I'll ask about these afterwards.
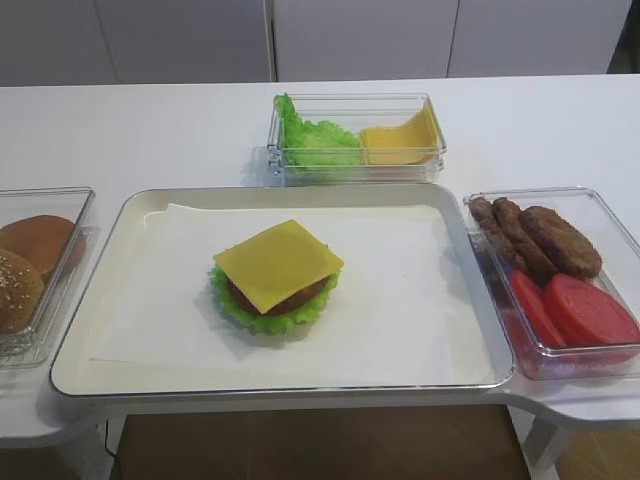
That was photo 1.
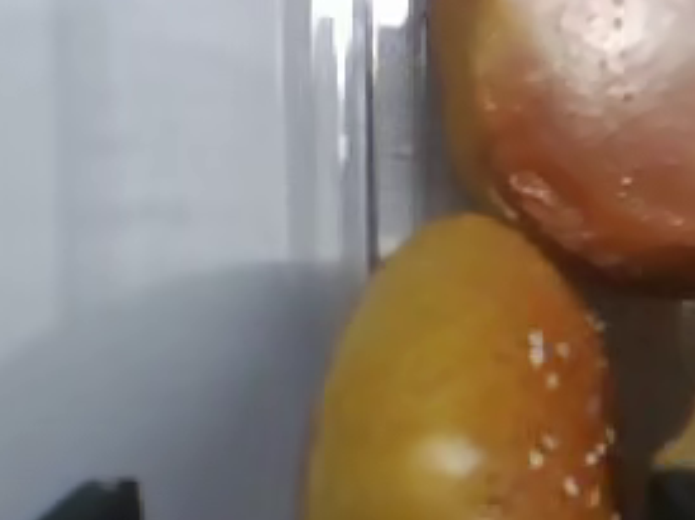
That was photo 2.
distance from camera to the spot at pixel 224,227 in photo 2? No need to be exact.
0.21m
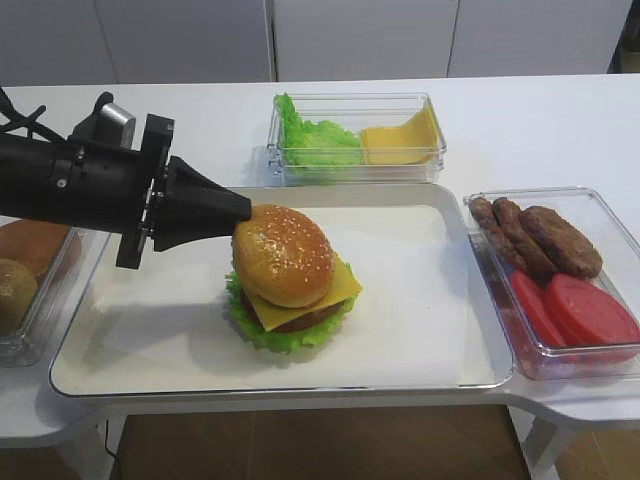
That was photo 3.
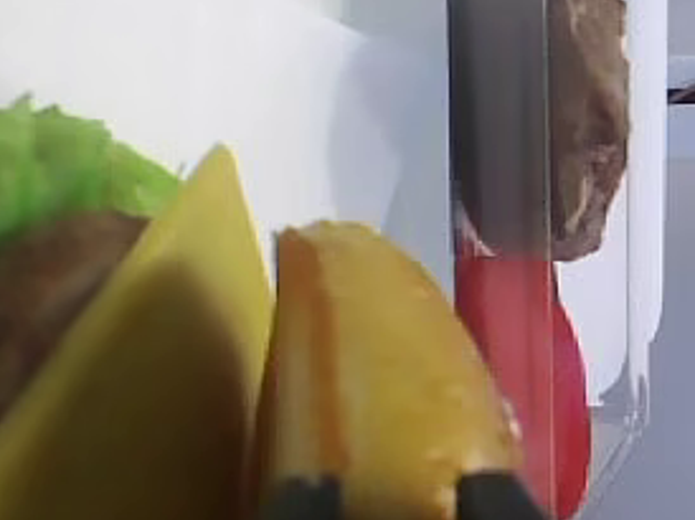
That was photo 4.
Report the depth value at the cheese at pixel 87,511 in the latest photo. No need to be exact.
0.14m
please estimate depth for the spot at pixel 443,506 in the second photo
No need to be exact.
0.14m
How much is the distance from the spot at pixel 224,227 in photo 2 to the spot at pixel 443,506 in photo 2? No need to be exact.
0.09m
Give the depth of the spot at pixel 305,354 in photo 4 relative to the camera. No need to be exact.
0.13m
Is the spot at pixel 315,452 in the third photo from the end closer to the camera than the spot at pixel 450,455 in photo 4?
No
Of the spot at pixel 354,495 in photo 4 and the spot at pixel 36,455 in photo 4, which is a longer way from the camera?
The spot at pixel 36,455 in photo 4
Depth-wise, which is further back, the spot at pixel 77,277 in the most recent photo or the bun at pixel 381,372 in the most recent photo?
The spot at pixel 77,277 in the most recent photo
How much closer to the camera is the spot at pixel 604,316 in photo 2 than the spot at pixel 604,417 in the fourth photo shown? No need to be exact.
0.23m
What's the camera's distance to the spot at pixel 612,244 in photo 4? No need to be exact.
0.45m
